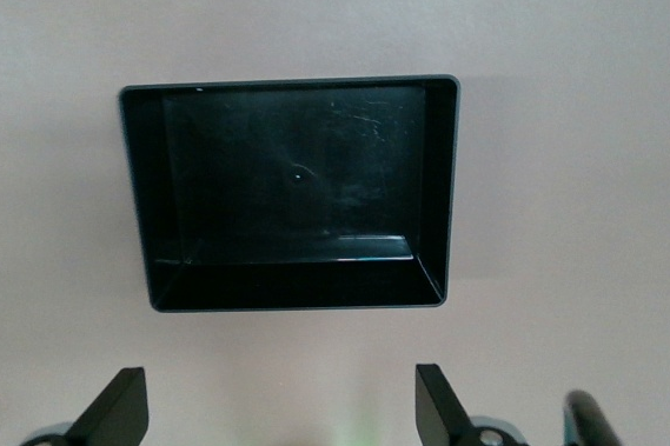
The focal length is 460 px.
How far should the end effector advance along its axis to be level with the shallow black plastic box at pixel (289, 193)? 0.406 m
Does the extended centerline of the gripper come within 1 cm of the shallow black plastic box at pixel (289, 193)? No
